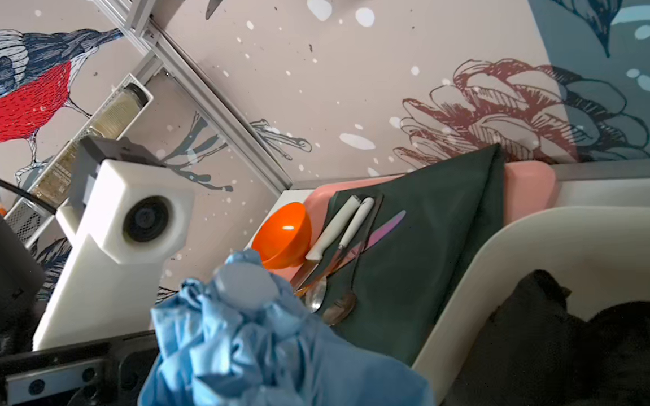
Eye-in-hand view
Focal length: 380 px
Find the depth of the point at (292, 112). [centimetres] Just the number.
69.2
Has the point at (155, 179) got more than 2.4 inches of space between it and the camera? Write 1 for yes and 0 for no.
1
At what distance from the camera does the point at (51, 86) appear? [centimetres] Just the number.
61.5
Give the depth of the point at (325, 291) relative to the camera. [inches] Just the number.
19.7
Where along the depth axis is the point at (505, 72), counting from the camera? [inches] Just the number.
17.5
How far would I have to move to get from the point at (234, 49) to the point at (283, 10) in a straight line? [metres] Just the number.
0.144
